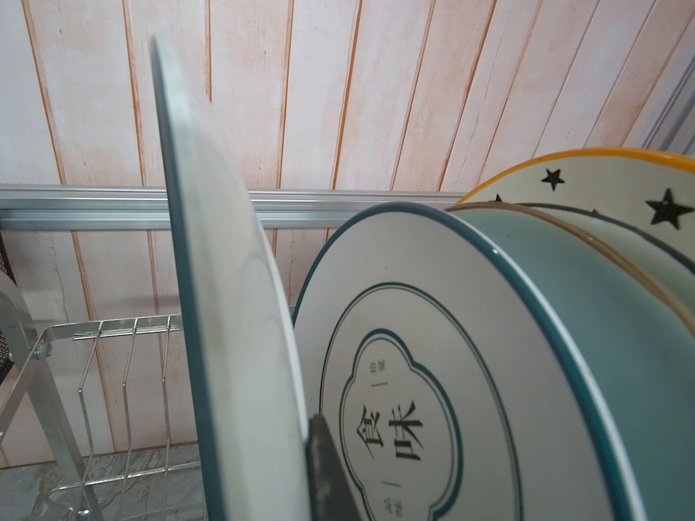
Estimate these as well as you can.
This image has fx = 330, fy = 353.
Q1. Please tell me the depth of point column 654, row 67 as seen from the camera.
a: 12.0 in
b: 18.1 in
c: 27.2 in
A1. b

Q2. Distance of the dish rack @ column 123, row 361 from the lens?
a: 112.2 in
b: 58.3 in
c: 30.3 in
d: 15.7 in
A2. d

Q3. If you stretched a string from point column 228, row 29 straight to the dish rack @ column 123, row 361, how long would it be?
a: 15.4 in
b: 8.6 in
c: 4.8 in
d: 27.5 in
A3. a

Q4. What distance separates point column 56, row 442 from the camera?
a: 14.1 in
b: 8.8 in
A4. b

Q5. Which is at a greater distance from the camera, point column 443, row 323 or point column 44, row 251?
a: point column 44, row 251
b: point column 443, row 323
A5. a

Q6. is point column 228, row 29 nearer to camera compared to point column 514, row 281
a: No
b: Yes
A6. a

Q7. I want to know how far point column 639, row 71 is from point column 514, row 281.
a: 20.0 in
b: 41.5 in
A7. a

